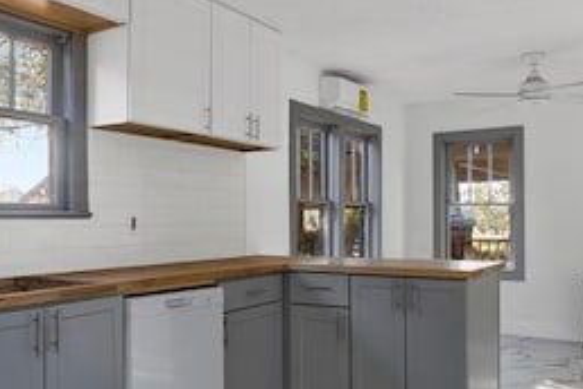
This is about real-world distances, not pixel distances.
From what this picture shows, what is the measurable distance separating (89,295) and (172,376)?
66 centimetres

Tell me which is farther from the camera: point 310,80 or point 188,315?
point 310,80

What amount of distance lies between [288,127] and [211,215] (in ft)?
4.33

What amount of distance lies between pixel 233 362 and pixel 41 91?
1735 mm

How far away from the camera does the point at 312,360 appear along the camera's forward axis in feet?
12.8

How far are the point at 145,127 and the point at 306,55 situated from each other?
7.14 feet

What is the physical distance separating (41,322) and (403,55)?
12.6 ft

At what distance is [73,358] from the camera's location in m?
2.59

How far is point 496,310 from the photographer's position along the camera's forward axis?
4009 millimetres

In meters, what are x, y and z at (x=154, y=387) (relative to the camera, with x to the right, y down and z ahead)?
(-0.63, 0.88, 2.97)

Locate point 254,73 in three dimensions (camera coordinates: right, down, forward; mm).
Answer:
(-252, -777, 4371)

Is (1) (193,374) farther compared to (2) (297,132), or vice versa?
(2) (297,132)

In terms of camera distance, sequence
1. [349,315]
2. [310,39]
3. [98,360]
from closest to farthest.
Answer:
[98,360], [349,315], [310,39]

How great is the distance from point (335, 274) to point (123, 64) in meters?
1.64

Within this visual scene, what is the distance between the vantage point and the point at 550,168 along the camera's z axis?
22.3 feet

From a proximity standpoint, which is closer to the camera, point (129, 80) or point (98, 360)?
point (98, 360)

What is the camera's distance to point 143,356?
2918 mm

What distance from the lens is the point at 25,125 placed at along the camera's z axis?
331 centimetres

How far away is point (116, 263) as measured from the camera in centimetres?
369

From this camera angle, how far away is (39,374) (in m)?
2.45

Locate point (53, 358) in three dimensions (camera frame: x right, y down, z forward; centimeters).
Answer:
(-92, 63, 251)

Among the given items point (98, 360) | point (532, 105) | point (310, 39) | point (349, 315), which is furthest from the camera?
point (532, 105)

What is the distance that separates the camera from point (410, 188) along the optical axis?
7526 millimetres
